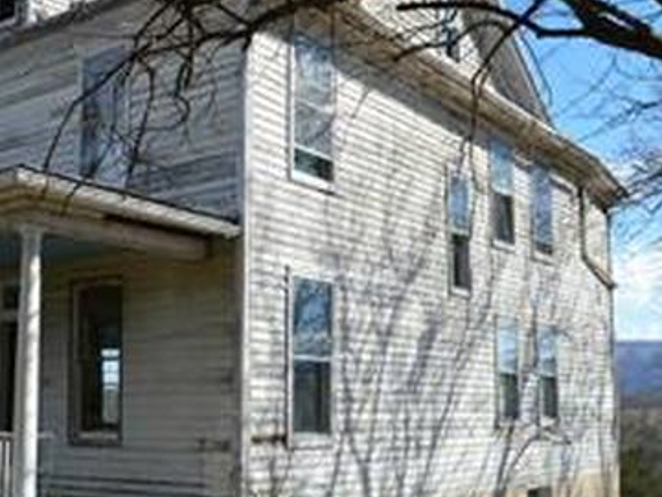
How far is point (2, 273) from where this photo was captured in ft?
44.3

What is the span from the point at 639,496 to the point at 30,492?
3159 cm

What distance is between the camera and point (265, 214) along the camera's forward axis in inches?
458

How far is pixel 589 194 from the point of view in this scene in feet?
69.1

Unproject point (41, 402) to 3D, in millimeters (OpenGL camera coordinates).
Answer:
(-3388, -1795, -12721)

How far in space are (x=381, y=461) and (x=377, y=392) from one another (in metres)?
0.82

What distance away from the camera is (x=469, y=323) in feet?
51.6

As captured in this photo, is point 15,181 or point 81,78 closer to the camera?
point 15,181

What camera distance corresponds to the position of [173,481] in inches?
444

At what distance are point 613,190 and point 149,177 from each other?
11.5 meters

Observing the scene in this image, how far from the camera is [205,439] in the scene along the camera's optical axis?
11104 millimetres

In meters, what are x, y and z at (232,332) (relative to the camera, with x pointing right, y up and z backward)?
(-1.00, -0.85, -11.13)

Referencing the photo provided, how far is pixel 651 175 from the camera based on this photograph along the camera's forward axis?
41.2 feet

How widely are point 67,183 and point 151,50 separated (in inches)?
176

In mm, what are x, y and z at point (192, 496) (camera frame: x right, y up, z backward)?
(-1413, -2517, -11084)

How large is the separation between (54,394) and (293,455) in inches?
117

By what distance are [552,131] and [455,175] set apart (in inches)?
123

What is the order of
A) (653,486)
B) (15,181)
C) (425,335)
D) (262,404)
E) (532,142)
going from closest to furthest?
(15,181), (262,404), (425,335), (532,142), (653,486)

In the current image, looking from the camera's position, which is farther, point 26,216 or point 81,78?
point 81,78

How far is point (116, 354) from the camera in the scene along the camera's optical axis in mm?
12186

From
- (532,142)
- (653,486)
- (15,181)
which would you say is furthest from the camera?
(653,486)

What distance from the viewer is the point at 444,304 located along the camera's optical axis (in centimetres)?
1510
